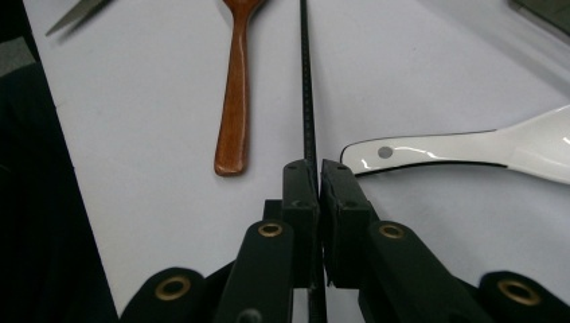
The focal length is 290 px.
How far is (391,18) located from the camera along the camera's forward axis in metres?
0.182

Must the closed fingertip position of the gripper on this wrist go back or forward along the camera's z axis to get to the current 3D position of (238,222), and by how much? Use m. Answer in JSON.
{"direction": "forward", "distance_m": 0.020}

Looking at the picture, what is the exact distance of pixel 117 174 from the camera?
0.499 ft

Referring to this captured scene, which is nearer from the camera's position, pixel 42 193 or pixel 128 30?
pixel 128 30

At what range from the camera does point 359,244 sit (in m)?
0.073

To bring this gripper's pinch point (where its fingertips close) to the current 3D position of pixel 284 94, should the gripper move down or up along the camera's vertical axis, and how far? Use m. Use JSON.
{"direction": "up", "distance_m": 0.044}

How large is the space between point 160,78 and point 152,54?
24 millimetres

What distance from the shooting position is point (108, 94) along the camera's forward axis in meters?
0.179

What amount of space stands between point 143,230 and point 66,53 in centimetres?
15.3

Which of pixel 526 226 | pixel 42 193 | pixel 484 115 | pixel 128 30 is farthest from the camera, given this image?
pixel 42 193

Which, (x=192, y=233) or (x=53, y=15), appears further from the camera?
(x=53, y=15)

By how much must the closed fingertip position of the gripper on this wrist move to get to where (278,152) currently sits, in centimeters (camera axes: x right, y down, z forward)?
(-1.2, -1.1, 3.5)

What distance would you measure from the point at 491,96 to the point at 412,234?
0.122 metres

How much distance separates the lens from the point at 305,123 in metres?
0.148

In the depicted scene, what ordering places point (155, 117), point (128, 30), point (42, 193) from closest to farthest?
point (155, 117) → point (128, 30) → point (42, 193)

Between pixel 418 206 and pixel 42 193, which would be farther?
pixel 42 193

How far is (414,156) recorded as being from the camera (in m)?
0.125

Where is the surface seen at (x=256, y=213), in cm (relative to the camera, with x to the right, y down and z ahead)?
(-1.3, 2.4, 13.4)

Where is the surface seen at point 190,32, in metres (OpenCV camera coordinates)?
(-0.064, -0.087, 0.197)

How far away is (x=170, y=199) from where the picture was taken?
142 mm

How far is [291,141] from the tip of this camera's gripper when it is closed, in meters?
0.041

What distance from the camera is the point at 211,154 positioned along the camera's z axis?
0.151m

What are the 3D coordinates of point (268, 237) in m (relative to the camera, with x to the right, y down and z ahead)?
(-0.004, 0.017, 0.066)

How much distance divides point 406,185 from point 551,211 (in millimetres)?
57

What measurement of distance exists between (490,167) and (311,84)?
96 millimetres

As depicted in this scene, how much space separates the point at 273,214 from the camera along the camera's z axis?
85 mm

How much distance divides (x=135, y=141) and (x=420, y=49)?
0.170 m
